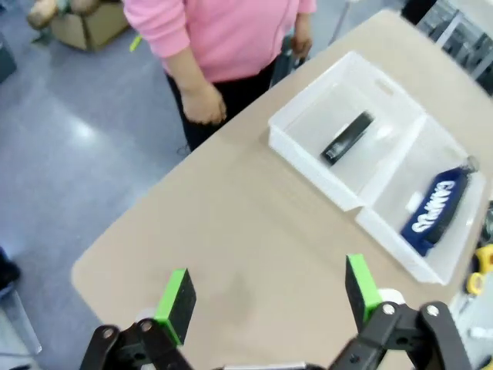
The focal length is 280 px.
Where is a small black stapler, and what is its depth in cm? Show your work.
Position in the image: (347, 139)
Edge pixels: (341, 131), (355, 144)
Apparent size = √((355 − 341)² + (144 − 131)²) = 19 px
Real size ≈ 3.5 cm
Depth = focal length × real size ÷ apparent size = 280 × 3.5 ÷ 19 = 51.6 cm
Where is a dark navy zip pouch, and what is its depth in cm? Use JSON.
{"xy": [433, 209], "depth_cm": 47.5}
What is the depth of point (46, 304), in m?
1.117
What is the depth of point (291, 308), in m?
0.423
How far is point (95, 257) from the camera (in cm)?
41.6
